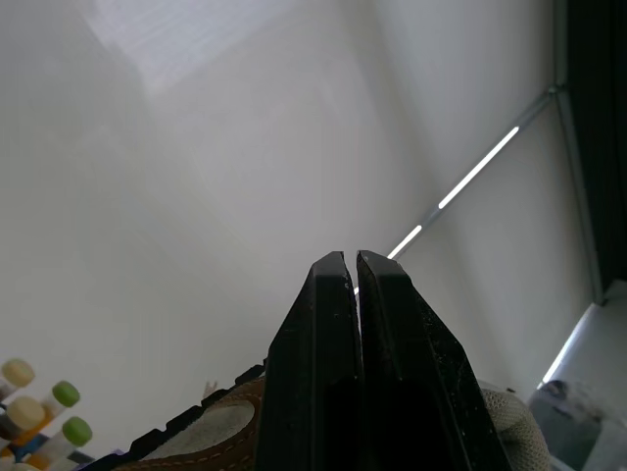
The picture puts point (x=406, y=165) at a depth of 88.4 centimeters.
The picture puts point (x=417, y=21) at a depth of 78.8 centimeters.
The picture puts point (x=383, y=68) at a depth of 78.7 centimeters.
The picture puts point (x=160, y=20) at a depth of 54.9 centimeters.
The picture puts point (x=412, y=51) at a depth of 80.4 centimeters.
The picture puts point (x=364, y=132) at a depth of 81.1 centimeters.
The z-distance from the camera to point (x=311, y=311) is 7.3 centimeters.
